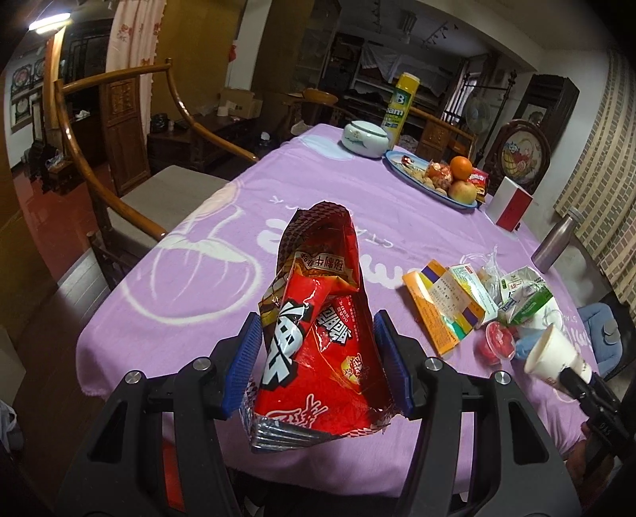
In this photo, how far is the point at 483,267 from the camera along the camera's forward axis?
314mm

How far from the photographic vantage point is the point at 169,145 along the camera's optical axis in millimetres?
1307

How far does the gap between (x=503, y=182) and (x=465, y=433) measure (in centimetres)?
71.6

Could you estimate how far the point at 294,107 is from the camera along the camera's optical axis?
1.826 meters

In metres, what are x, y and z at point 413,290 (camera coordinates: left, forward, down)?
(-0.110, 0.269, 0.041)

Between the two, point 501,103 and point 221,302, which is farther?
point 501,103

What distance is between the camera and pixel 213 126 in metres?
1.592

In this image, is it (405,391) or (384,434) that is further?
(384,434)

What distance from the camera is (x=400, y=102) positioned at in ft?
1.987

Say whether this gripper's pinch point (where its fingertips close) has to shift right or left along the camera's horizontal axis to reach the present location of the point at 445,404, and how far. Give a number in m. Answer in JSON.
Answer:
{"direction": "right", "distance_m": 0.036}

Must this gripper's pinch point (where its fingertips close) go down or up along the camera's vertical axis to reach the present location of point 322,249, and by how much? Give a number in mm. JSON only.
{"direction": "up", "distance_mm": 38}

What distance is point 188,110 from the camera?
5.333 feet

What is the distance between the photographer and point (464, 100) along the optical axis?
266.2 centimetres

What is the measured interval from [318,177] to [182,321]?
1.175 ft

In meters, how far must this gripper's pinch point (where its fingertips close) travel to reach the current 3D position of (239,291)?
0.120

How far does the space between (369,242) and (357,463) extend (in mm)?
274

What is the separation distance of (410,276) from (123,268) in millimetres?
840

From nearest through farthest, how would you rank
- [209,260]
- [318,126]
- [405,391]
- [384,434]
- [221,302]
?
1. [405,391]
2. [384,434]
3. [221,302]
4. [209,260]
5. [318,126]

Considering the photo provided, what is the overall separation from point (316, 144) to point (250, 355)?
0.607 metres

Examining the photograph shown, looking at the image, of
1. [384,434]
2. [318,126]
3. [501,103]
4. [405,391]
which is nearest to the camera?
[405,391]

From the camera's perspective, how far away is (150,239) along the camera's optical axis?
0.571m

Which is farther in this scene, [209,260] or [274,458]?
[209,260]

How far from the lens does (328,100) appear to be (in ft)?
6.101

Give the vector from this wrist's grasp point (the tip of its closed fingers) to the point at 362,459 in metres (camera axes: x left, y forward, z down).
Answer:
(-0.032, 0.000, 0.116)

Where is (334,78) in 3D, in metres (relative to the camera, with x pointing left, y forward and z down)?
(-0.336, 4.172, -3.707)

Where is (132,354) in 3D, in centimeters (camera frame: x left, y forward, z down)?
(14.6, 13.9, 7.8)

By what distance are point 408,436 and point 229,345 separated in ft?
0.557
